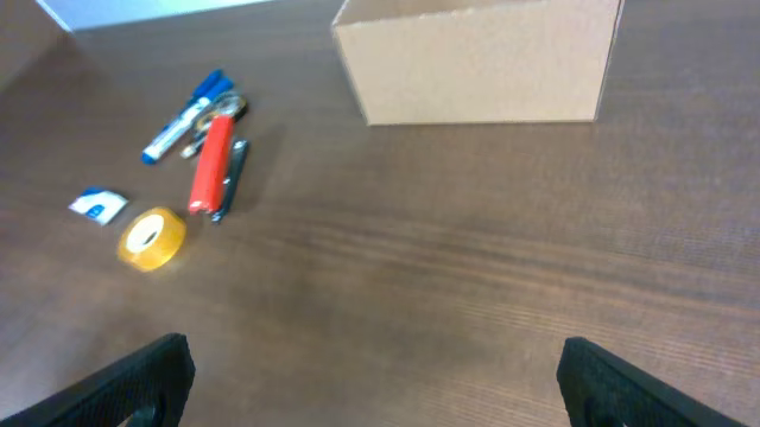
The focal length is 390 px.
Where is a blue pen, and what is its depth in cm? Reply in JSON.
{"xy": [172, 132], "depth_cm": 43.9}
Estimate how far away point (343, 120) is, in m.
0.384
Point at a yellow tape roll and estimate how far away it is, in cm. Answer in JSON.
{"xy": [154, 235], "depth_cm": 33.9}
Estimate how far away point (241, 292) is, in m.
0.301
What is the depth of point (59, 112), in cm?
59.4
